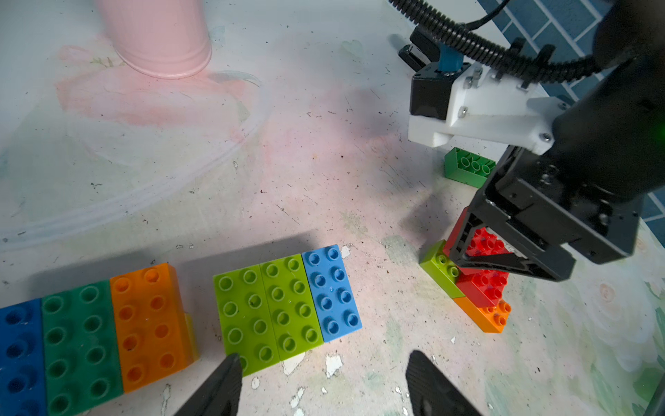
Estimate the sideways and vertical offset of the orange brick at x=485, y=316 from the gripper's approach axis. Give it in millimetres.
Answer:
160 mm to the right, then 94 mm down.
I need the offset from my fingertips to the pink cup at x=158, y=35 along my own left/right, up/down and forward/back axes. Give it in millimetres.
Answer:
149 mm to the left, then 134 mm up, then 195 mm forward.
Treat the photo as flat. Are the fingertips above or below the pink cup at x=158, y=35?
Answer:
Below.
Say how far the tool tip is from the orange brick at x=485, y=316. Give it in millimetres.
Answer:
213 mm.
